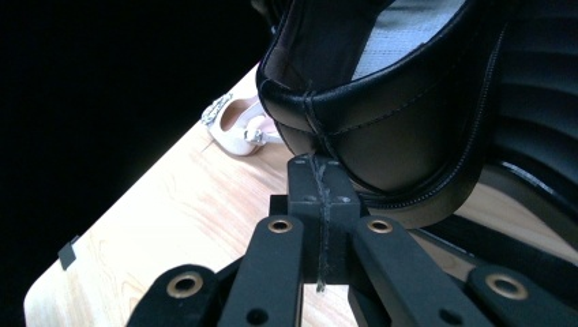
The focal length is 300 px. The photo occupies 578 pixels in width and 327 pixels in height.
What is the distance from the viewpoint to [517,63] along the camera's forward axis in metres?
0.162

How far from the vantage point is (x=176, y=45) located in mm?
1018

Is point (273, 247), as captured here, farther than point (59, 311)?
No

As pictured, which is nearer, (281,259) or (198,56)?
(281,259)

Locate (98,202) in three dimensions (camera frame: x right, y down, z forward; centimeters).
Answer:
(-66.9, 13.9, 104.0)

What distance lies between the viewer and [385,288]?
0.187ft

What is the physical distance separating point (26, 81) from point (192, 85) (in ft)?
1.551

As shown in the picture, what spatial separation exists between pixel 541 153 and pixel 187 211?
0.352 metres

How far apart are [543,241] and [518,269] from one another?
1.35 inches

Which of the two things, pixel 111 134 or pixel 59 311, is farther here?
pixel 111 134

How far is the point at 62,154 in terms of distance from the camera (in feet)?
3.067

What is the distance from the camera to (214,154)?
42.8cm

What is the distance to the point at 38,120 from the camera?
0.871m

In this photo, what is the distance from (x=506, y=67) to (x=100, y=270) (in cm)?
46.4

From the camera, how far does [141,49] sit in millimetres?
959

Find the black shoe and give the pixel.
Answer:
(397, 115)

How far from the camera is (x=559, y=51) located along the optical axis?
153 millimetres

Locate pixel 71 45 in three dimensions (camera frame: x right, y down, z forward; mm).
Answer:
(-625, -339, 848)
